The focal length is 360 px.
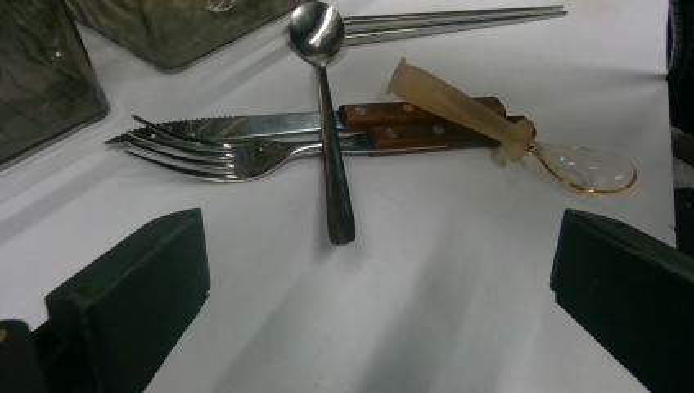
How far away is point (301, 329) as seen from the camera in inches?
4.88

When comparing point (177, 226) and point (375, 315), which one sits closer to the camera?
point (177, 226)

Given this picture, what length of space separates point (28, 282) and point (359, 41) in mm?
218

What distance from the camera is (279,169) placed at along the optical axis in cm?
16.6

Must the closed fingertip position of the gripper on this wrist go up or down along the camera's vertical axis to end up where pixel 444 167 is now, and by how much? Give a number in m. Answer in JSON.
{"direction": "up", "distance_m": 0.022}

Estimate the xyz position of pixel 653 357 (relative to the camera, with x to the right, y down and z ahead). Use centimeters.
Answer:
(5.4, 2.8, 6.2)

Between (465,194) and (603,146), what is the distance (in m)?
0.109

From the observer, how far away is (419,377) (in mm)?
120

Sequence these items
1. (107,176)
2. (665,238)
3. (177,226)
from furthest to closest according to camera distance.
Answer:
(665,238) → (107,176) → (177,226)

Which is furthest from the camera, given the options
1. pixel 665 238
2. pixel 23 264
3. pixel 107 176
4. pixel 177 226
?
pixel 665 238

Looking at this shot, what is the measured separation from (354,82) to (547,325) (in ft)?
0.526

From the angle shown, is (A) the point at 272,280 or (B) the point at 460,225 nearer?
(A) the point at 272,280

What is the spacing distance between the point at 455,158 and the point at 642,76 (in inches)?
8.19

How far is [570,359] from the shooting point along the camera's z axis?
13.1 centimetres

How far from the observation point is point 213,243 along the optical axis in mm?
139

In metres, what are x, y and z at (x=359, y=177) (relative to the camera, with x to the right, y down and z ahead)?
(0.006, -0.009, 0.170)

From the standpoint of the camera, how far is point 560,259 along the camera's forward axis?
0.080 metres

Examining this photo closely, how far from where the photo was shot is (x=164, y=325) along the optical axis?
0.069 m

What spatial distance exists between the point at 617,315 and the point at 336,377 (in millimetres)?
83

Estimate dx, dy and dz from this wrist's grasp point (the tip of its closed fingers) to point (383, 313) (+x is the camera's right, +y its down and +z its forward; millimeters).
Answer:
(4, 36, 18)

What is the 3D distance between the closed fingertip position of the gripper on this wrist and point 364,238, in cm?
3.8

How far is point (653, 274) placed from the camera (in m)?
0.061

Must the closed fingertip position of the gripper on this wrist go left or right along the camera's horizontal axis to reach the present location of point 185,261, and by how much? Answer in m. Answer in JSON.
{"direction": "left", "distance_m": 0.044}

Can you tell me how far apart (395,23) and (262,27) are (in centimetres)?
9.9

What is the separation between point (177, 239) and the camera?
73mm

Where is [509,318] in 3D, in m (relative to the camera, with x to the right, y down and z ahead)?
(0.063, 0.047, 0.138)

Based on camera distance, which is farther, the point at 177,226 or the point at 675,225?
the point at 675,225
